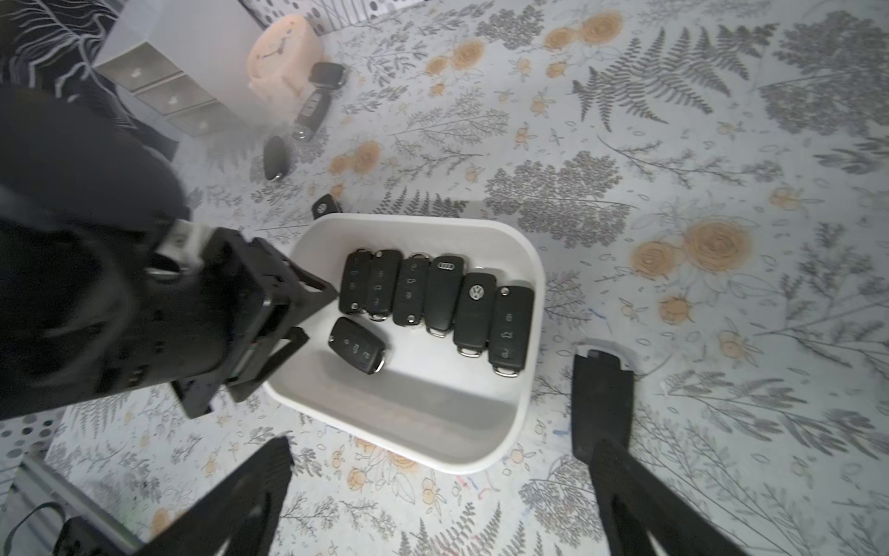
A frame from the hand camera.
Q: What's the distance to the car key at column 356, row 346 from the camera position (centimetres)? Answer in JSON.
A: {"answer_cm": 30.5}
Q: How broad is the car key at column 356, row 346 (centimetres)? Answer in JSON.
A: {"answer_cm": 3.7}
